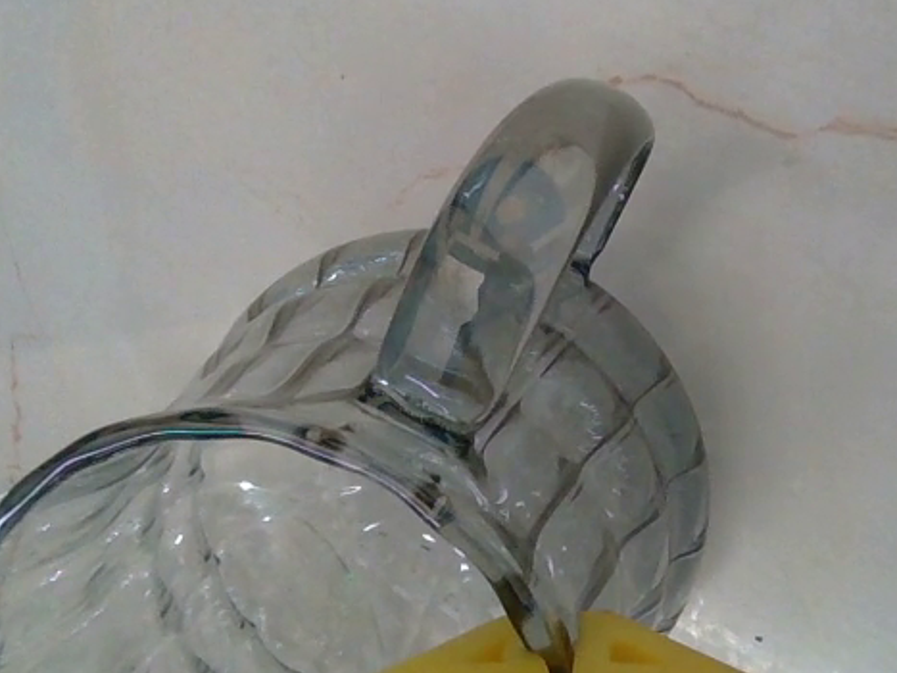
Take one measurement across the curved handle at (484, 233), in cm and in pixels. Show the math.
Actual size: about 1.6 cm
Opposite edges: (443, 208), (557, 279)
Size in the image = sqrt((557 - 443)^2 + (279 - 208)^2) = 134 px
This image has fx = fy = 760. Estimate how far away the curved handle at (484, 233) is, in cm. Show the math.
Depth = focal length * actual size / size in the image = 760 * 1.6 / 134 = 9.1 cm
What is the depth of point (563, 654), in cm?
7.8
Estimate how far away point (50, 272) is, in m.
0.270
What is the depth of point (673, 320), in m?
0.155
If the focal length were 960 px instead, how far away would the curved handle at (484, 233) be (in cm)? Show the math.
Depth = focal length * actual size / size in the image = 960 * 1.6 / 134 = 11.5 cm
